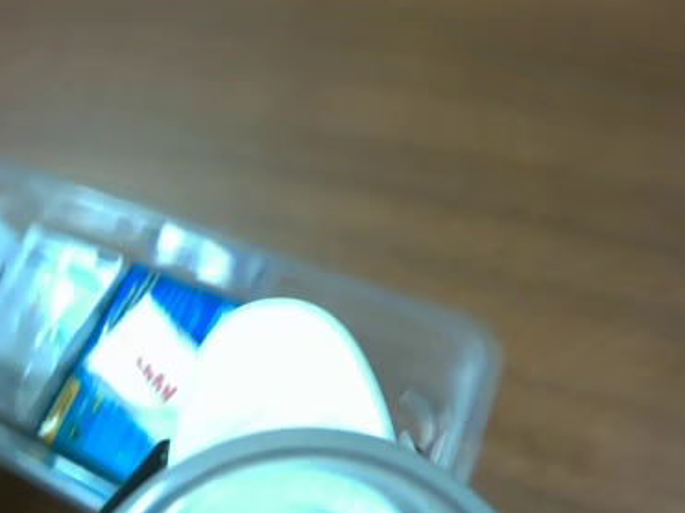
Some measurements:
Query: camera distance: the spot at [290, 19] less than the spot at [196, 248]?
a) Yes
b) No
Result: b
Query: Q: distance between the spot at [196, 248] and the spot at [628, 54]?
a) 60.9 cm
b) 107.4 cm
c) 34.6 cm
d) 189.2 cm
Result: c
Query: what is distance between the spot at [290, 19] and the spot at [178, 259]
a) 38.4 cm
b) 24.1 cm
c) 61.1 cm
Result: b
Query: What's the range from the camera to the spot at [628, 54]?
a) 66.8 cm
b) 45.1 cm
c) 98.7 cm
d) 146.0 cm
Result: b
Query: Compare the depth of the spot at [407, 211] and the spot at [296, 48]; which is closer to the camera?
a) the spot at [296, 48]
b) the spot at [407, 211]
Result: b
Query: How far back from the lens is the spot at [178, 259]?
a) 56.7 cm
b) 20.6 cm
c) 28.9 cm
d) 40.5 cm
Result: d
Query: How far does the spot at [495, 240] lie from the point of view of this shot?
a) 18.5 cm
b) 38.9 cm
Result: b
